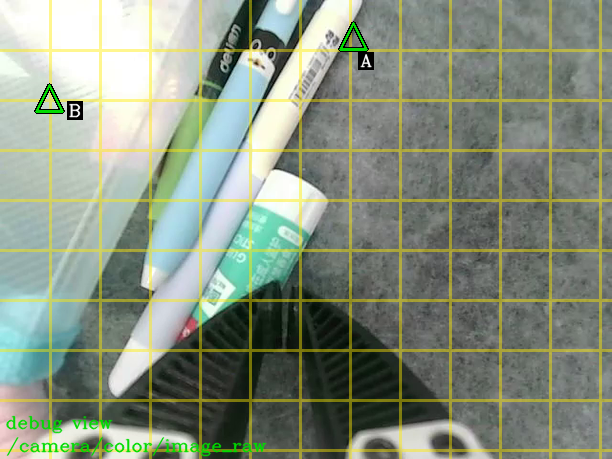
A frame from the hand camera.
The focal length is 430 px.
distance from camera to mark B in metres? 0.122 metres
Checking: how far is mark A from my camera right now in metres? 0.147 metres
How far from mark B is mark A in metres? 0.096 metres
